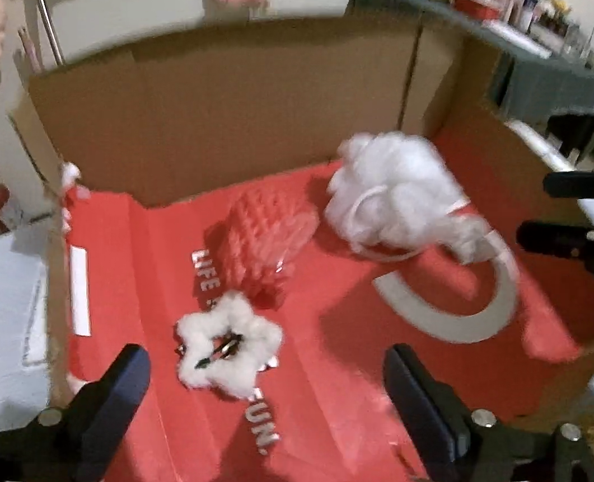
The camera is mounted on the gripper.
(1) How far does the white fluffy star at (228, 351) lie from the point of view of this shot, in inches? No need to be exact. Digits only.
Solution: 7
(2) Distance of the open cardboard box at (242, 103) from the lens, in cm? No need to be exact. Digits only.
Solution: 23
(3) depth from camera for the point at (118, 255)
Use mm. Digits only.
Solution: 199
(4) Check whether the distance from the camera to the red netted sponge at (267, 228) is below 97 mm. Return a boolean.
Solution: false
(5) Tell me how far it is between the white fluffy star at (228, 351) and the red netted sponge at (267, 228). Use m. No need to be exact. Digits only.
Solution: 0.07
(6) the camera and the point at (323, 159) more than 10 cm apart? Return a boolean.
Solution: true
